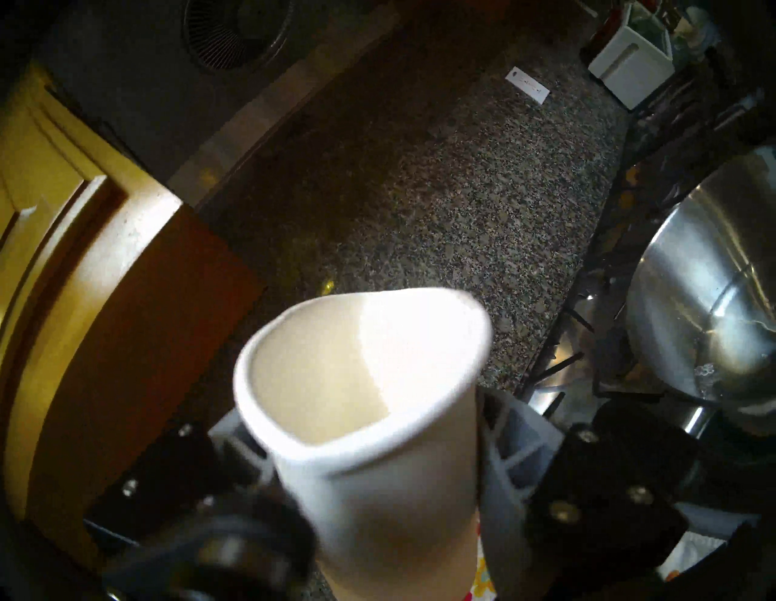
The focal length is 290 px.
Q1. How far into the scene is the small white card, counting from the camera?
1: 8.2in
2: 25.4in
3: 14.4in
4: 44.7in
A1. 2

